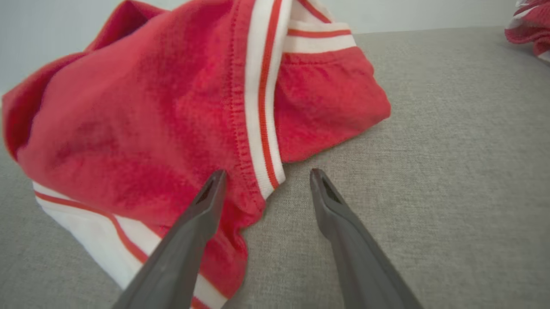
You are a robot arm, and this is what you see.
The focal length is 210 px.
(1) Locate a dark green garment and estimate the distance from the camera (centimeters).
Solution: No dark green garment in view, so I can't say.
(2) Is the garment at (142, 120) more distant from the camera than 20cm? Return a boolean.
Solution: False
